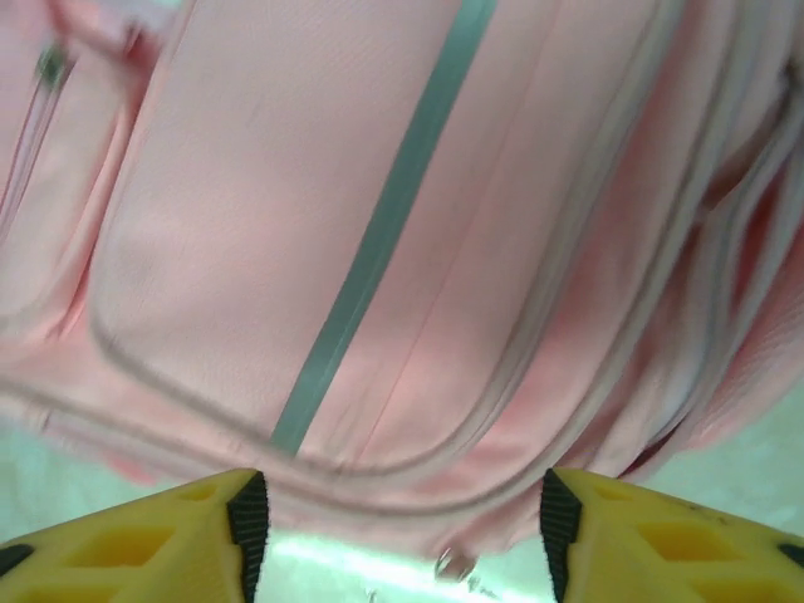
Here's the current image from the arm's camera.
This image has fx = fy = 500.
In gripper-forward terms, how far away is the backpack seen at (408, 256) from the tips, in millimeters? 72 millimeters
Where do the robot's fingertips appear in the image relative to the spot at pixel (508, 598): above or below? Above
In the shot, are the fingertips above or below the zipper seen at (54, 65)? Below
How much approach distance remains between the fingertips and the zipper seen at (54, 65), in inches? 5.1 inches
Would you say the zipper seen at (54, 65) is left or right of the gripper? Left
